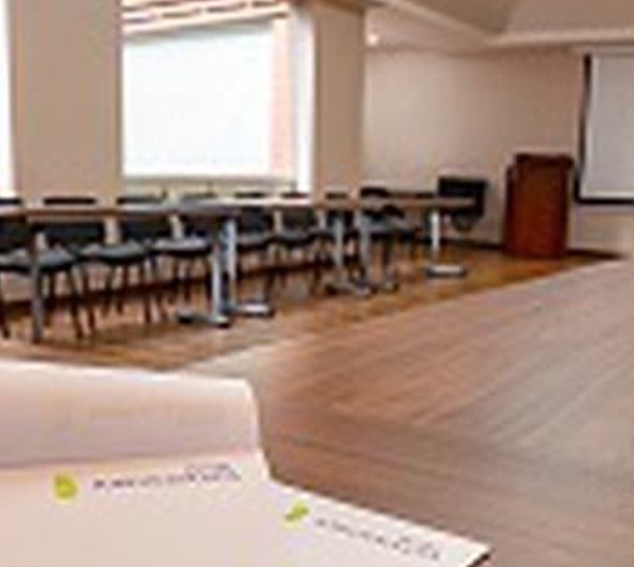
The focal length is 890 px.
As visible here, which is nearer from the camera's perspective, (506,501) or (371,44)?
(506,501)

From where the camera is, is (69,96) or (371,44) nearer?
(69,96)

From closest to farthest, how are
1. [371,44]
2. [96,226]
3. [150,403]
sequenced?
[150,403] < [96,226] < [371,44]

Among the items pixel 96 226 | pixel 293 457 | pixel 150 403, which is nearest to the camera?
pixel 150 403

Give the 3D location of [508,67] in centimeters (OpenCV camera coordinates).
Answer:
(260, -287, 1241)

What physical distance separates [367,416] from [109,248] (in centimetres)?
514

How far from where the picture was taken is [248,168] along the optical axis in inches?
389

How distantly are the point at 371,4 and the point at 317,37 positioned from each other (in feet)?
2.78

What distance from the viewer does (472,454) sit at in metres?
0.79

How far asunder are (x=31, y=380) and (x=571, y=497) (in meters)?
0.41

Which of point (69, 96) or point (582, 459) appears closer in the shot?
point (582, 459)

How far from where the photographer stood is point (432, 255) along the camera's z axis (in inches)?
415

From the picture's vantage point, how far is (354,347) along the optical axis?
4.57 feet

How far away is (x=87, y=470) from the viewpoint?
0.57m

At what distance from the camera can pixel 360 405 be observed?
1.01 meters

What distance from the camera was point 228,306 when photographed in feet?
21.2

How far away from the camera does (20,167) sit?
6425mm

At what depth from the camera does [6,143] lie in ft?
21.0

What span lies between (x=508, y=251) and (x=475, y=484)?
11.5 m

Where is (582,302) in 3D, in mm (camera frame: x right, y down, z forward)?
(636, 50, 2133)

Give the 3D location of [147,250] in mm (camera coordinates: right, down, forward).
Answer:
(-1122, -203, 5998)

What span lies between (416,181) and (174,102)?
4453 mm

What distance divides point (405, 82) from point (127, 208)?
841 cm
